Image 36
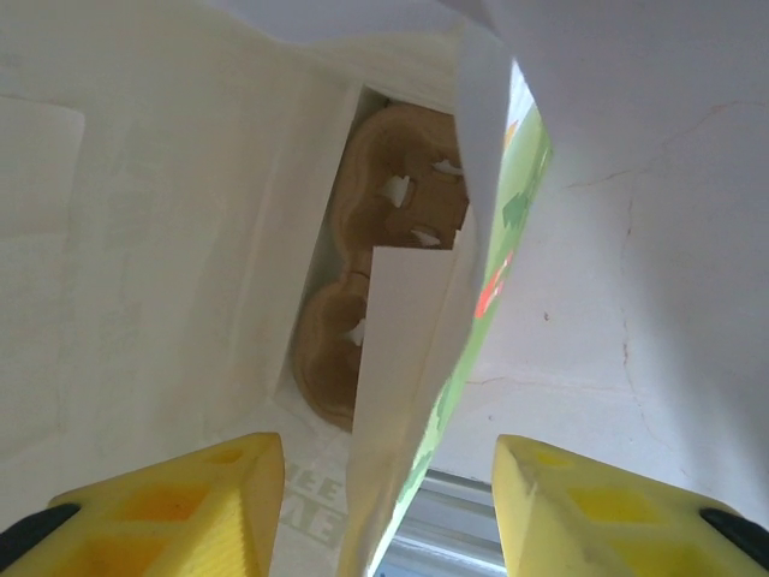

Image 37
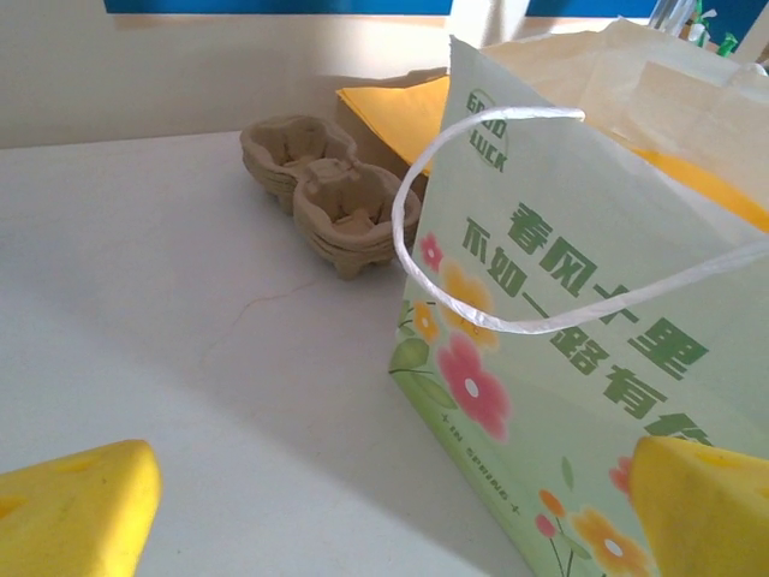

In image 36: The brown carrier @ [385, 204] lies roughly 24 centimeters from the fingertips.
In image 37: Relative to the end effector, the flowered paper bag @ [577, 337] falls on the right.
